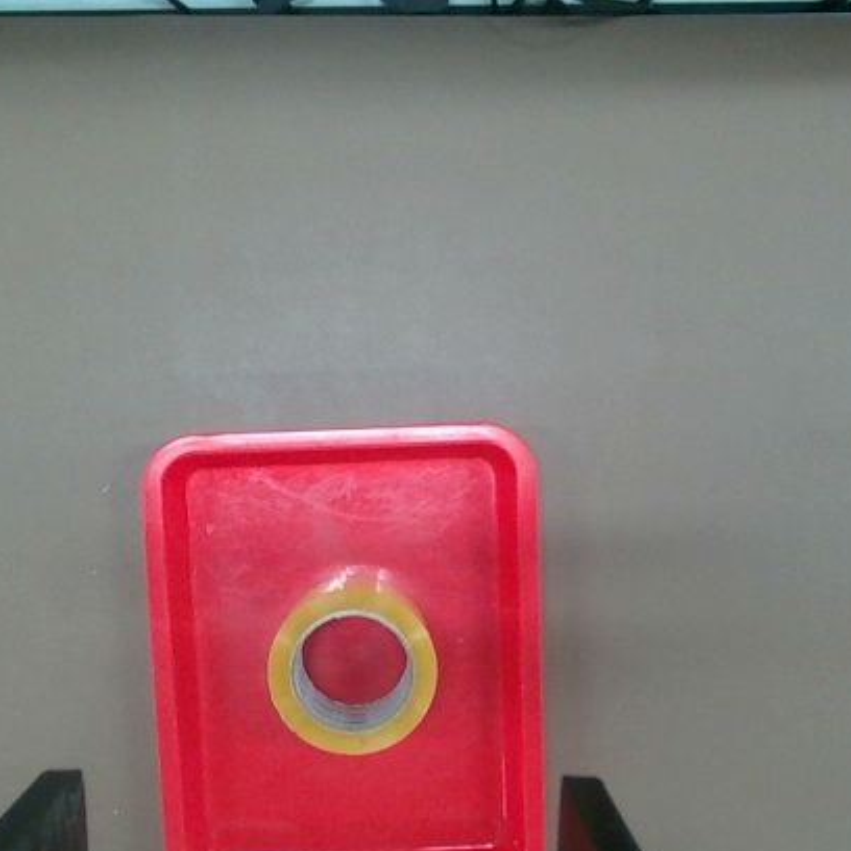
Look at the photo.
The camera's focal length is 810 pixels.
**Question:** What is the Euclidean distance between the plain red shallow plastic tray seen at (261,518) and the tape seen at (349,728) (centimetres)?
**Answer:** They're about 15.7 cm apart.

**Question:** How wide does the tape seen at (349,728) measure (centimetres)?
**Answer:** It's about 11.2 cm across.

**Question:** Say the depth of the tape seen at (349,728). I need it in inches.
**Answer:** I'd say 21.3 in.

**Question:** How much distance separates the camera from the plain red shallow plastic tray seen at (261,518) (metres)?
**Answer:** Approximately 0.572 m.

